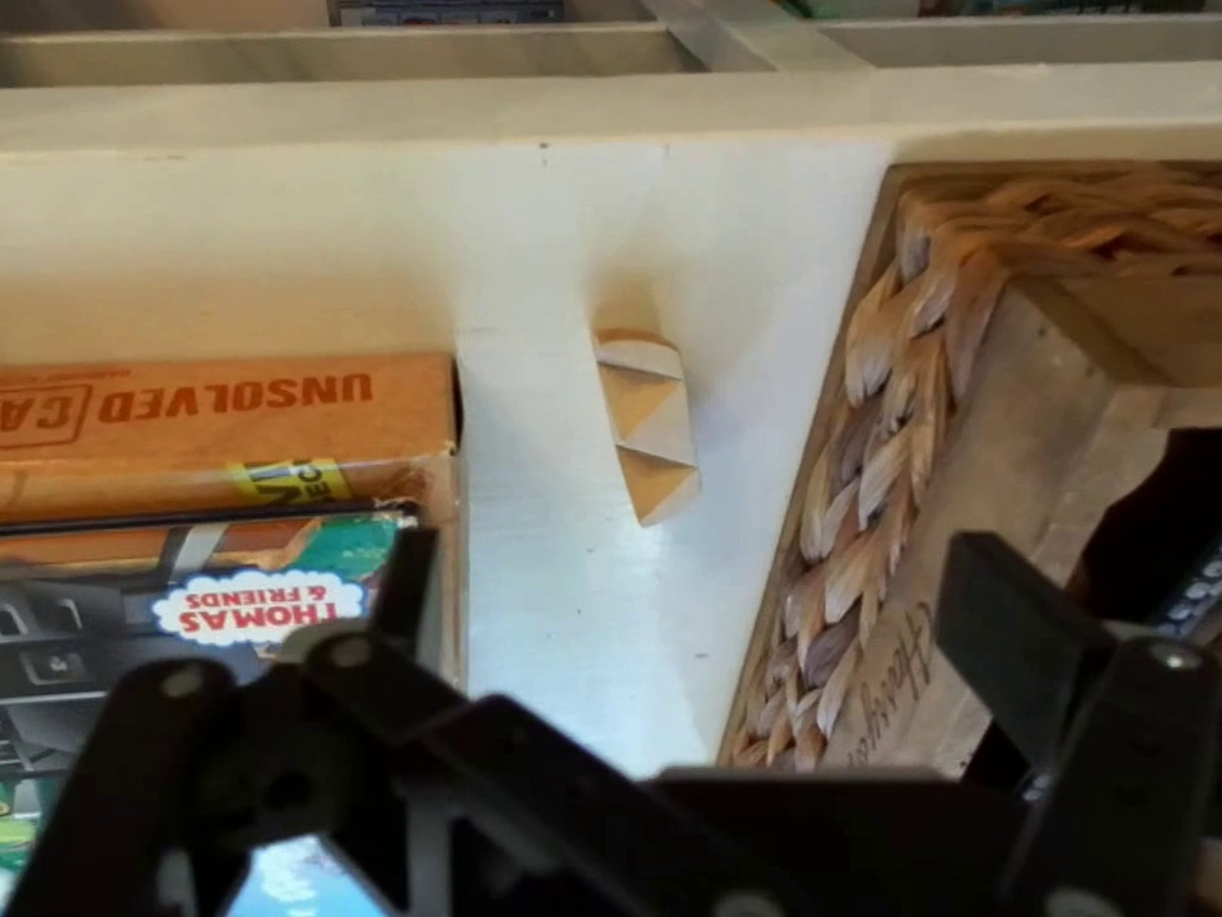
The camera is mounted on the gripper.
What's the minimum gripper opening that fits around the small pale wooden block at <642, 373> in m?
Approx. 0.023 m
The small pale wooden block at <642, 373> — depth in m?
Approx. 0.284 m
